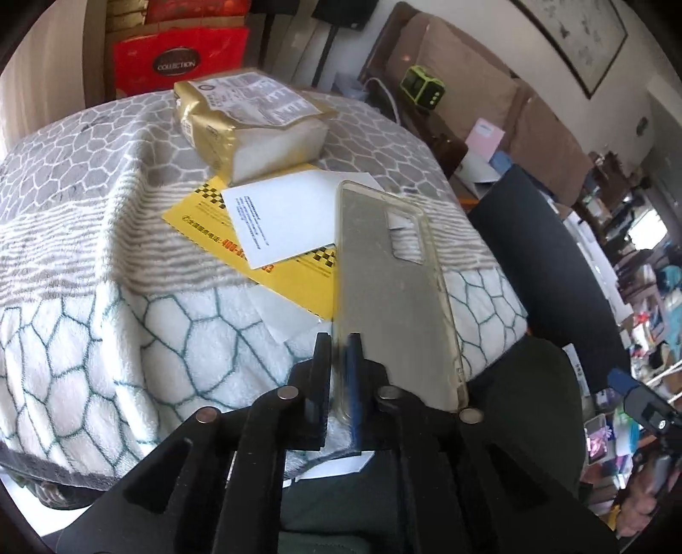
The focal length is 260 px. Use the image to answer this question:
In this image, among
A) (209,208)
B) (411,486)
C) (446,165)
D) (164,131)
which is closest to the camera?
(411,486)

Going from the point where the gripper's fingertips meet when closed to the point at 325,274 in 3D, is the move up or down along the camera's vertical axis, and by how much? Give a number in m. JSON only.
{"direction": "up", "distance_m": 0.035}

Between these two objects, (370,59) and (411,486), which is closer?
(411,486)

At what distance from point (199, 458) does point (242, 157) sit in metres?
0.169

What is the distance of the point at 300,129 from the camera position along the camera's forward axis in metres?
0.174

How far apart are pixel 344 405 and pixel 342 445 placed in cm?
2.1

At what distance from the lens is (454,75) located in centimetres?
68.1

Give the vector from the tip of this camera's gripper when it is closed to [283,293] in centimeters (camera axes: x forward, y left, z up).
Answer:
(1.0, 3.0, 2.5)

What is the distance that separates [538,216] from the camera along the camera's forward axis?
261mm

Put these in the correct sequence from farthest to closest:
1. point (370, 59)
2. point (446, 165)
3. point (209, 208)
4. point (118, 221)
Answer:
1. point (370, 59)
2. point (446, 165)
3. point (209, 208)
4. point (118, 221)

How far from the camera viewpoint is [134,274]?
4.53 inches

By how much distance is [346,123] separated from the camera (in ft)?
0.950

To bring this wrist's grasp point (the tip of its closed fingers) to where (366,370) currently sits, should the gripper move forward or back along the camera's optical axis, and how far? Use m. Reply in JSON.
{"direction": "back", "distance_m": 0.038}

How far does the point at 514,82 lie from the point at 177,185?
1.375 m

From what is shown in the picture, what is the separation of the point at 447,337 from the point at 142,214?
21.7 cm

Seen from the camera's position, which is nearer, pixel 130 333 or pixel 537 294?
pixel 130 333

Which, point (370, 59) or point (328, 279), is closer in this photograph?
point (328, 279)

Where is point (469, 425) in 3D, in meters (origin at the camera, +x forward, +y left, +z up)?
(0.060, -0.038, -0.044)

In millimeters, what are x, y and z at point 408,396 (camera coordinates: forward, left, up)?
(77, -23, -39)

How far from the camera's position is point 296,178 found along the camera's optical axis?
7.43 inches

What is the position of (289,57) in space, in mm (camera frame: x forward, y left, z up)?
(756, 192, 844)

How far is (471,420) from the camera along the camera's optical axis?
62 mm

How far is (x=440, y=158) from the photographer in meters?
0.489

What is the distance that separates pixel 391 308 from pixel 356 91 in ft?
2.892

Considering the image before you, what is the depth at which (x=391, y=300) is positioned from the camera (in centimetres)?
15.8

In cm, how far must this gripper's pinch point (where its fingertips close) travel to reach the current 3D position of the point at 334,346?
0.3

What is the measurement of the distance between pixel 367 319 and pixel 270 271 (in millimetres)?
61
